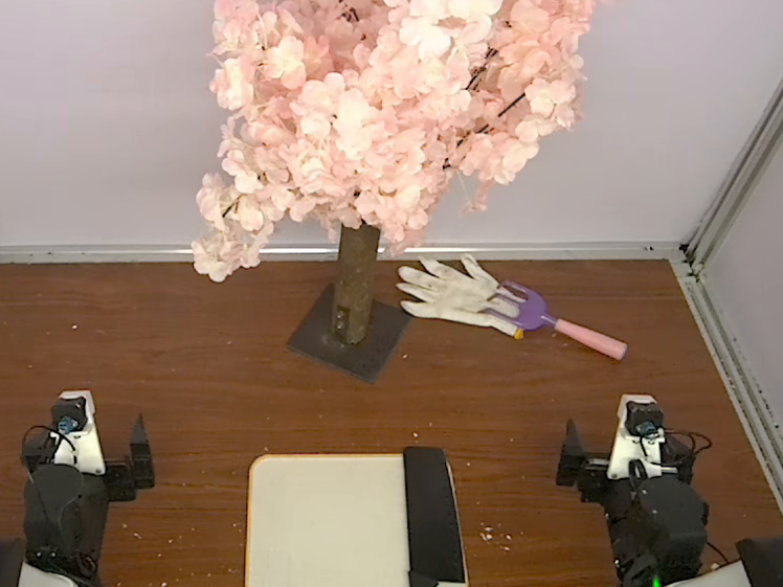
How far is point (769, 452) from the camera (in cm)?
103.1
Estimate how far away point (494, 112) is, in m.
0.772
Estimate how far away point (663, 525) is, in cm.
69.6
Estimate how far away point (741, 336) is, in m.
1.183
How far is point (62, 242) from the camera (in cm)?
130.2
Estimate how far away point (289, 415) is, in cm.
105.1
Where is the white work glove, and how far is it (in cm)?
(430, 287), 118.7 cm
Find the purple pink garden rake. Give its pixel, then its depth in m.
(534, 314), 1.136 m
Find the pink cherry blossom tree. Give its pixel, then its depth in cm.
(373, 68), 61.7 cm
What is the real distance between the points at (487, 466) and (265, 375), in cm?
33.2
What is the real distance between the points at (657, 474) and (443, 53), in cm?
51.7
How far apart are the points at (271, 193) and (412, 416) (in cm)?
45.0
